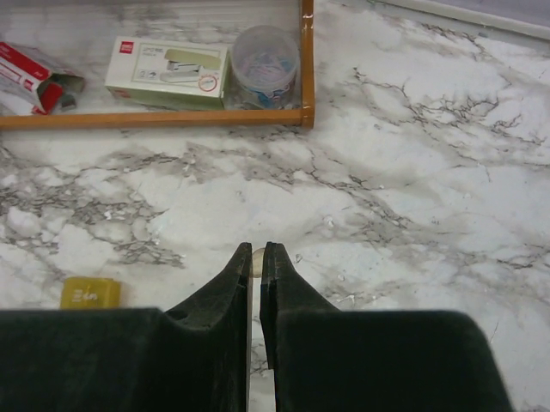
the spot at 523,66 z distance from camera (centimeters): 35
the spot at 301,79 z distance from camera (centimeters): 31
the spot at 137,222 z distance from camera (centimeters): 32
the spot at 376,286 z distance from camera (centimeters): 30
